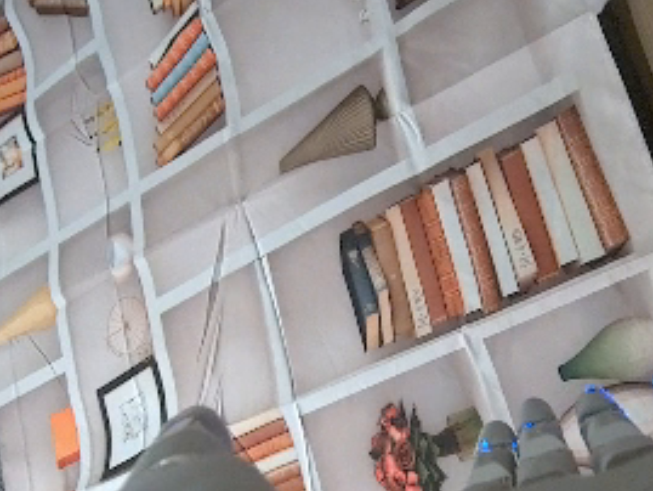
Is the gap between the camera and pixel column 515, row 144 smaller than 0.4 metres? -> no
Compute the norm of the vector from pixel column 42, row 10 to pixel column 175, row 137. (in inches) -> roughly 11.7 inches
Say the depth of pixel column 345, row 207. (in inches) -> It's 22.5 inches away.
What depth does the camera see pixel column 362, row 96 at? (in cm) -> Estimated at 60.0 centimetres.
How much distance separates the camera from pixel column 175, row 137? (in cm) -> 72.3 centimetres, roughly.
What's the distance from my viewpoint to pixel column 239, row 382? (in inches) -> Approximately 22.9 inches.
